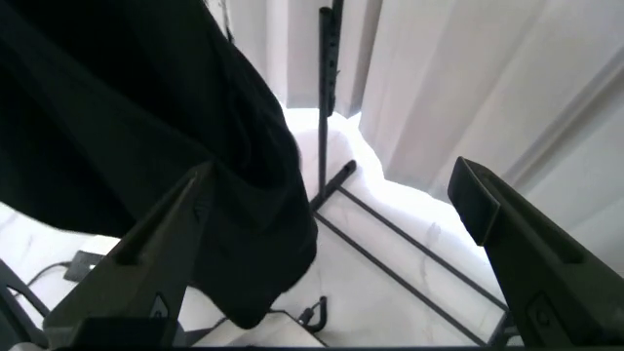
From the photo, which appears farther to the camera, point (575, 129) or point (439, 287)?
point (439, 287)

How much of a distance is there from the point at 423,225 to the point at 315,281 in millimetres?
428

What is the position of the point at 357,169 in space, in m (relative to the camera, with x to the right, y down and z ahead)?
(0.189, -0.022, 1.222)

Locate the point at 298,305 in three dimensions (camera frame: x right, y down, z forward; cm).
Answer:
(-3.0, 40.8, 97.9)

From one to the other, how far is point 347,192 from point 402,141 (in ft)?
0.905

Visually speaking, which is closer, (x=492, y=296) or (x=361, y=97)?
(x=492, y=296)

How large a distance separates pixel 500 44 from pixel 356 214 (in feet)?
2.196

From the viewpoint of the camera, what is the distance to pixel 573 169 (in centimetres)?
80.6

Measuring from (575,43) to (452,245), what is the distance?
671 millimetres

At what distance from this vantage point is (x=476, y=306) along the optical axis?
38.68 inches

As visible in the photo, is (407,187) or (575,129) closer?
(575,129)

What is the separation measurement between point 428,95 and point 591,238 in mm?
622

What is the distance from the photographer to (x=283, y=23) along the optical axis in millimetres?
1215

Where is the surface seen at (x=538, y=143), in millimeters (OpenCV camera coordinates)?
(620, -83, 835)

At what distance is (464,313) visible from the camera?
38.29 inches

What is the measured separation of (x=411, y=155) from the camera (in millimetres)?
1160

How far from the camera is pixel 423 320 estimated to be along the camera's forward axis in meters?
0.966

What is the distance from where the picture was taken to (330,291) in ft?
3.305

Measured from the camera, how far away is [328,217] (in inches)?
44.66

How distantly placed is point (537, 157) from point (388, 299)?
0.603 meters

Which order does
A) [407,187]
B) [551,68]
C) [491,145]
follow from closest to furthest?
[551,68] → [491,145] → [407,187]

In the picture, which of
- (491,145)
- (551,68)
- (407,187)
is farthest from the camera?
(407,187)

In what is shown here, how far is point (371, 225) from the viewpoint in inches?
44.18
